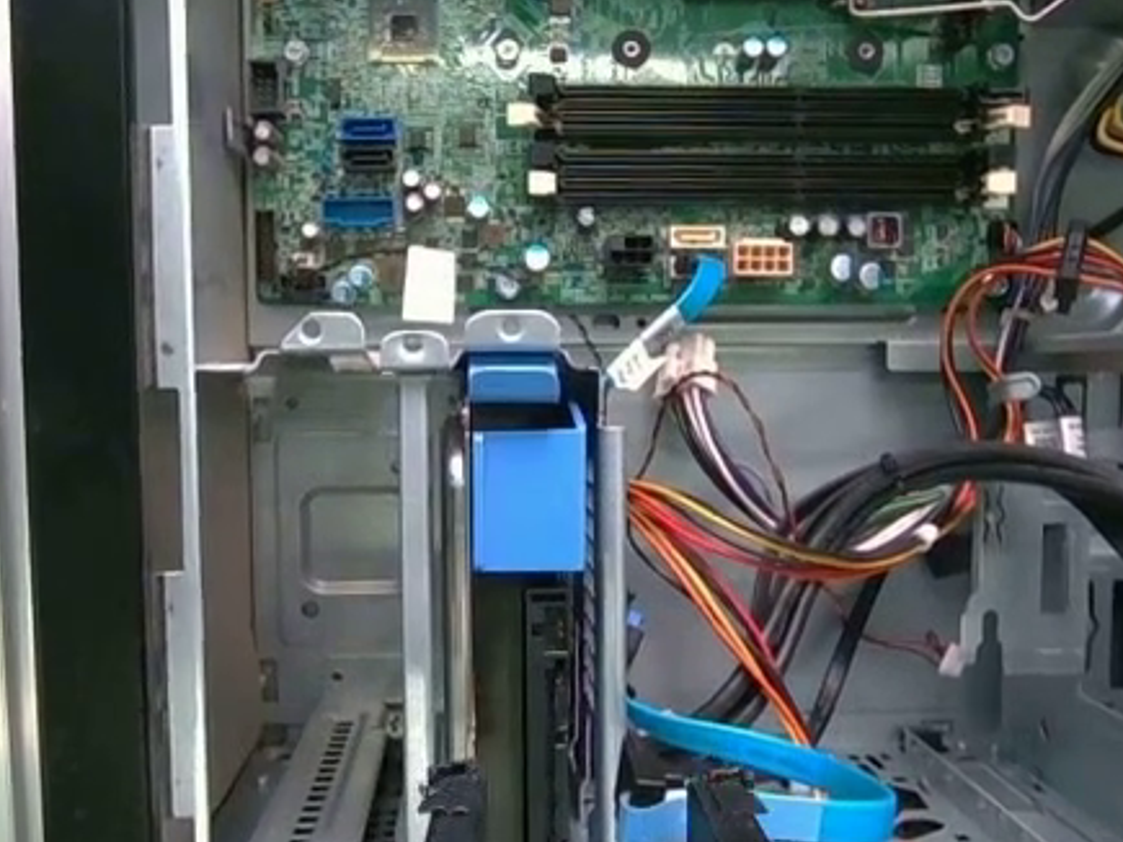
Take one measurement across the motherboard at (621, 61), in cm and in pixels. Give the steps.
Physical size ≈ 24.1 cm
Opposite edges: (251, 61), (1018, 61)
Size in pixels = 1018 - 251 = 767 px
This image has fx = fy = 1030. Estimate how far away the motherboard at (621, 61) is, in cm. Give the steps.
Distance = focal length * physical size / size in pixels = 1030 * 24.1 / 767 = 32.4 cm
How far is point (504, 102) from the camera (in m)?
0.319
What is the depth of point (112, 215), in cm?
16.7
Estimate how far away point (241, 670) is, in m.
0.311
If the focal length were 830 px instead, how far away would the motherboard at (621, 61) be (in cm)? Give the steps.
Distance = focal length * physical size / size in pixels = 830 * 24.1 / 767 = 26.1 cm
